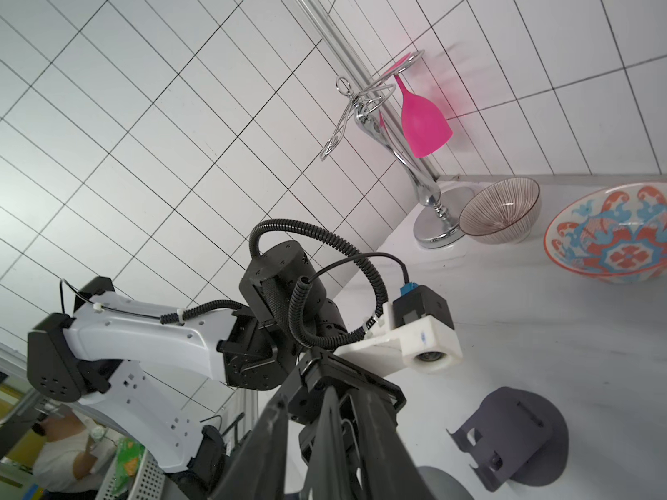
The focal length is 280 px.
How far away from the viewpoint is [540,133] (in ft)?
1.53

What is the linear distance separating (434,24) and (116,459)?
1207 mm

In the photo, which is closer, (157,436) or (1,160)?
(157,436)

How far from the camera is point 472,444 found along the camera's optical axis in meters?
0.31

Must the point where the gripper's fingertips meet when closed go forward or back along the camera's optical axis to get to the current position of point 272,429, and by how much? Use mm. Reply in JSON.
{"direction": "back", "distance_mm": 26}

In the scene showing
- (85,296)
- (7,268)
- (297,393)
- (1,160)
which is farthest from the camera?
(7,268)

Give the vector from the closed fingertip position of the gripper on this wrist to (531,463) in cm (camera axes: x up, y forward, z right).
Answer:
(-13.9, 18.0, 19.2)

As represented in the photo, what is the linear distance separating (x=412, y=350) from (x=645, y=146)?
0.43 m

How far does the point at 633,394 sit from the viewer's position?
0.855ft

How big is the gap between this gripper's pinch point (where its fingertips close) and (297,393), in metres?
0.12

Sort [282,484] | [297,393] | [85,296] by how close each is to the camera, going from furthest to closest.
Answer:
1. [85,296]
2. [297,393]
3. [282,484]

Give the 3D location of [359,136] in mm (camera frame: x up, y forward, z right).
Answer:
(282, 747, 67)

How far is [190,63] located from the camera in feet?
1.97

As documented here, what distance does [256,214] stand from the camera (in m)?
0.71

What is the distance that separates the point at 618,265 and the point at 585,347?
0.09m

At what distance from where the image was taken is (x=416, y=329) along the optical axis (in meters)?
0.19

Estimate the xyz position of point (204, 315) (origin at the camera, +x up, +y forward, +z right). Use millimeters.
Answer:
(-73, 328, -156)

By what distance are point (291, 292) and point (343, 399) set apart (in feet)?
0.30

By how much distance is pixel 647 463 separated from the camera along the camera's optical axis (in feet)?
0.76

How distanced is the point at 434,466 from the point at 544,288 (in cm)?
24.8

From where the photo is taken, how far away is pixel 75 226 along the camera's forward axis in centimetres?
59.2

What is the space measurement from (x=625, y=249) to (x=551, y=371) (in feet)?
0.49

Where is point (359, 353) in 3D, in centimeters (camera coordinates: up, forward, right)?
(-7.5, 21.6, 1.9)

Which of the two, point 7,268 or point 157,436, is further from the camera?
point 7,268

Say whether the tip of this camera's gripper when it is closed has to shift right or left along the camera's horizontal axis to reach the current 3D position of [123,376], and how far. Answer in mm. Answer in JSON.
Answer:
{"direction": "left", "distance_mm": 282}

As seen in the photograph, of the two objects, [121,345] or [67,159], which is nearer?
[121,345]

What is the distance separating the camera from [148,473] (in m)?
0.66
